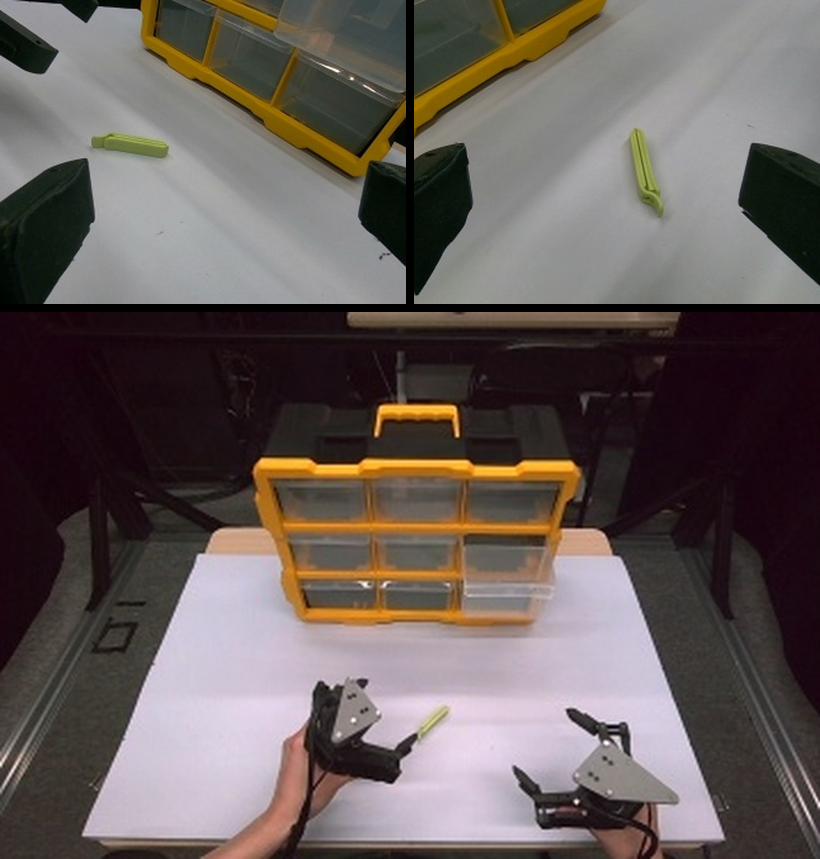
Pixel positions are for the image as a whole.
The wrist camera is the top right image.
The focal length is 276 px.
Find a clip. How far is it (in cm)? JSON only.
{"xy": [645, 171], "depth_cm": 17.9}
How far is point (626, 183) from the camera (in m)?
0.19
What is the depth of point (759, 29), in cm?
28.8
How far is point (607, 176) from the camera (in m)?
0.19
